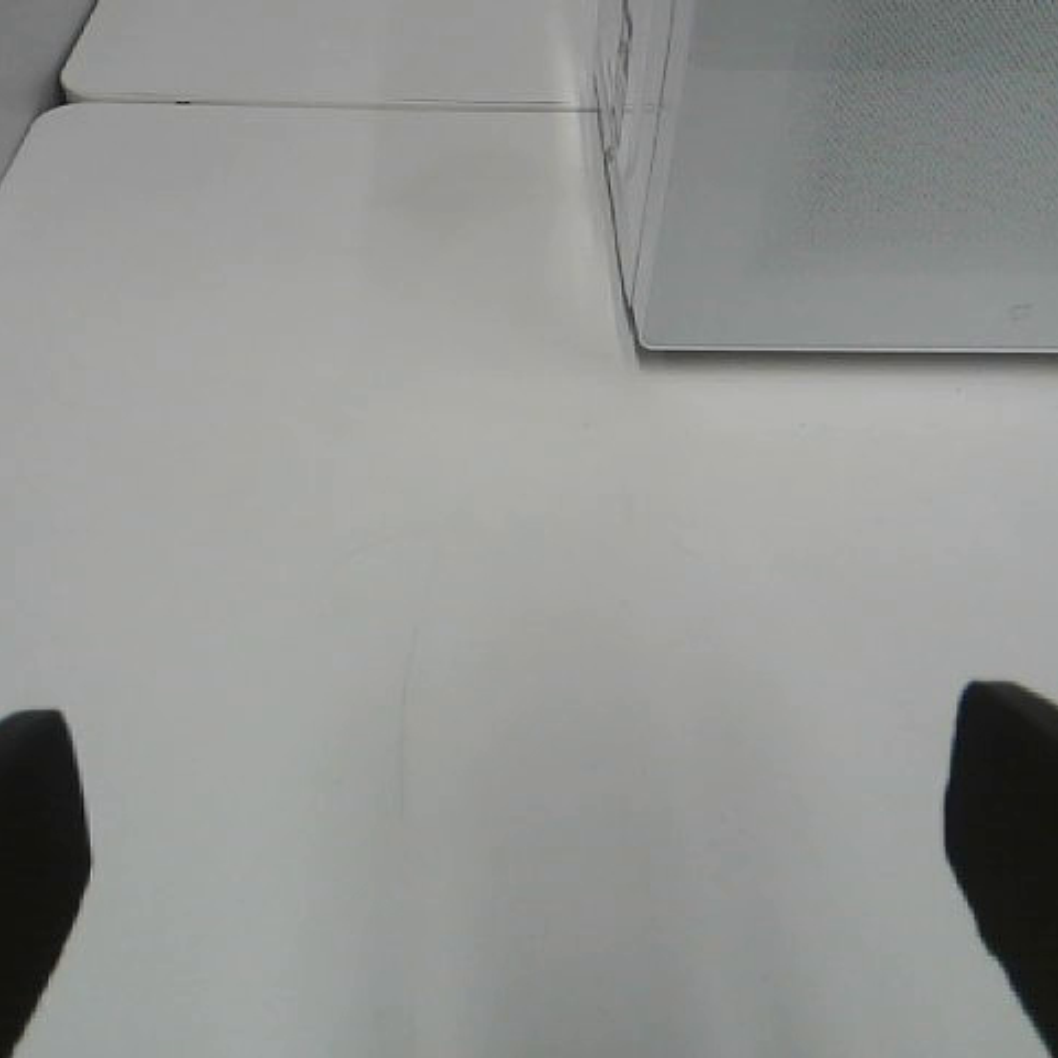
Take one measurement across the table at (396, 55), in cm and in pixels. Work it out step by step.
True size ~ 34.4 cm
Endpoints: (71, 55), (580, 55)
Size in the image = 580 - 71 = 509 px
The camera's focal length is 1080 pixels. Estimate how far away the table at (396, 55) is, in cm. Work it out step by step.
Distance = focal length * true size / size in the image = 1080 * 34.4 / 509 = 73.0 cm
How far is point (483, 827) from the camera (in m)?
0.382
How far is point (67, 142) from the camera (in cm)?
66.6
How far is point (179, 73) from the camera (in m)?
0.724
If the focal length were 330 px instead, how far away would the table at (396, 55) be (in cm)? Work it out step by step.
Distance = focal length * true size / size in the image = 330 * 34.4 / 509 = 22.3 cm
